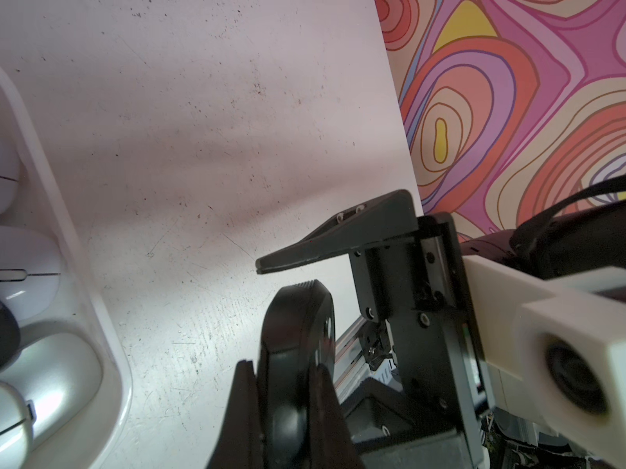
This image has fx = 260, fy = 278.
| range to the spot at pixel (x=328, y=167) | 404 millimetres |
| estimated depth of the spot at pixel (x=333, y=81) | 431 millimetres |
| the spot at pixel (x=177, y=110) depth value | 252 millimetres |
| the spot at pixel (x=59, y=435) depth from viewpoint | 171 millimetres |
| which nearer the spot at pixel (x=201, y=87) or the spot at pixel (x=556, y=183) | the spot at pixel (x=201, y=87) |
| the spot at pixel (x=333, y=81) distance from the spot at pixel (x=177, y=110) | 274 millimetres |
